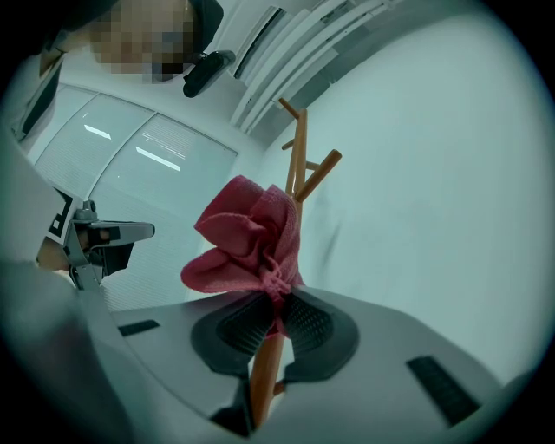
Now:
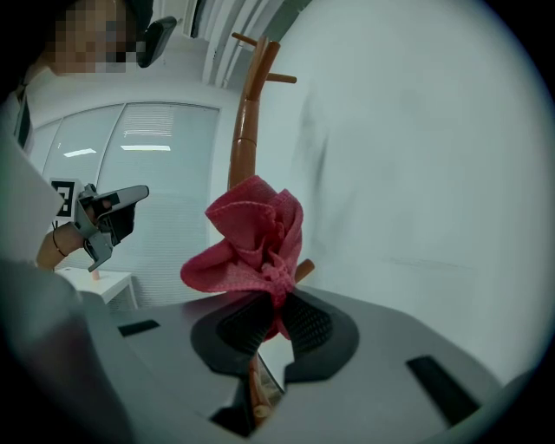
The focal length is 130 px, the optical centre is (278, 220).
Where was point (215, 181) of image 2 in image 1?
hidden
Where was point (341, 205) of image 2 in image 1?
[344, 292]
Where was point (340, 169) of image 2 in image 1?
[348, 258]
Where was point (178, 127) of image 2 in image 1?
[195, 156]
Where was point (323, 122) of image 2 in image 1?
[339, 208]
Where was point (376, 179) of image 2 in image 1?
[380, 278]
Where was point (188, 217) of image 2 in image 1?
[177, 248]
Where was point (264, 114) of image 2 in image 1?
[279, 173]
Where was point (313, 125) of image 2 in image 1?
[328, 206]
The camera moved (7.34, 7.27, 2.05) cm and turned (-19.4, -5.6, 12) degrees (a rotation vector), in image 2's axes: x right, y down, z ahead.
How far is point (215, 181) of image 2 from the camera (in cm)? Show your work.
In image 1: hidden, so can't triangulate
Depth by eye ≈ 99.1 cm
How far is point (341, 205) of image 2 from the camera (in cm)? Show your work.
In image 1: (344, 292)
Lens distortion: too large to triangulate
Depth by eye ≈ 28.2 cm
